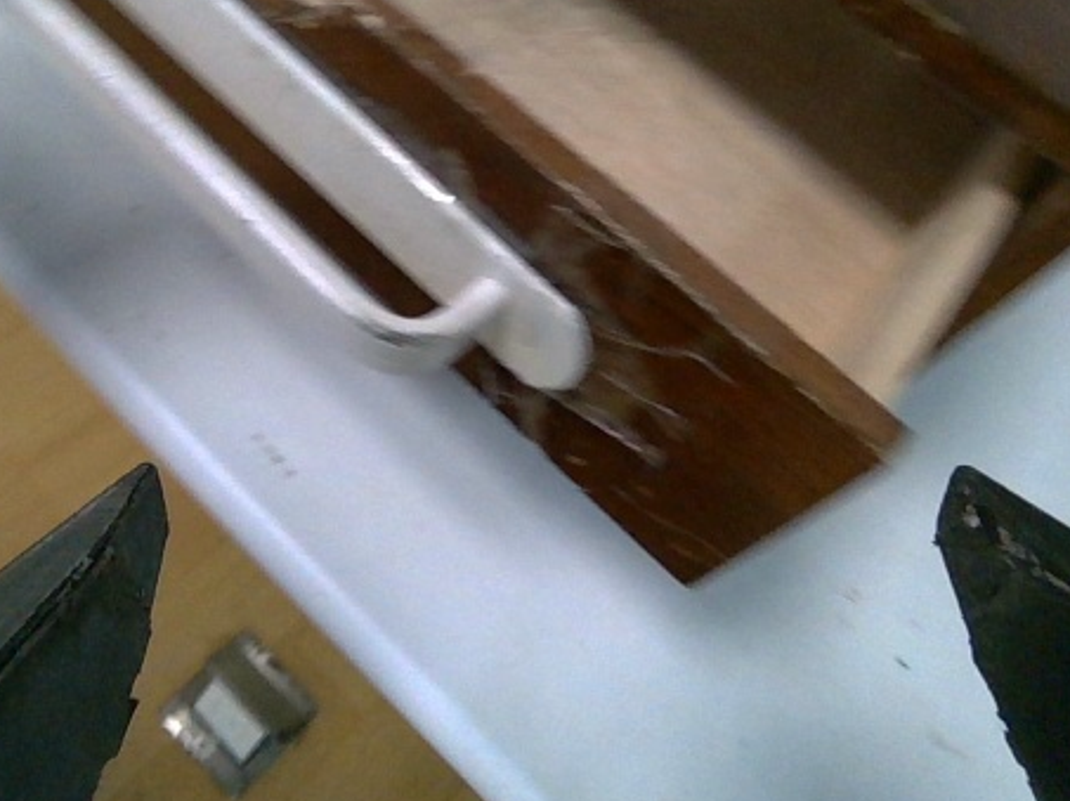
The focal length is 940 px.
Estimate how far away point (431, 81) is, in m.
0.188
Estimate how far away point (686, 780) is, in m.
0.312
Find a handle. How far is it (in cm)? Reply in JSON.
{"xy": [492, 301], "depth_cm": 19.7}
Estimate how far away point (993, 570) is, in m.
0.091
